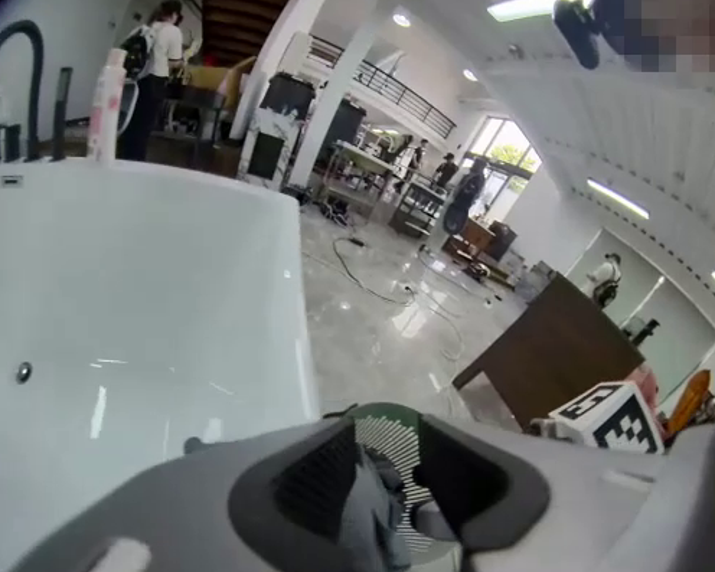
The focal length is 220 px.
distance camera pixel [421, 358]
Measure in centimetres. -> 107.3 cm
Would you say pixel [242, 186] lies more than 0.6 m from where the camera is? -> no
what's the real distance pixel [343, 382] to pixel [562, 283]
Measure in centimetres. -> 94.4 cm
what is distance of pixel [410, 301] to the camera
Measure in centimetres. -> 152.9 cm
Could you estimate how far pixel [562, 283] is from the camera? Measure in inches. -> 24.9 in
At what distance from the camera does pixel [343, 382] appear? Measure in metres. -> 0.780 m
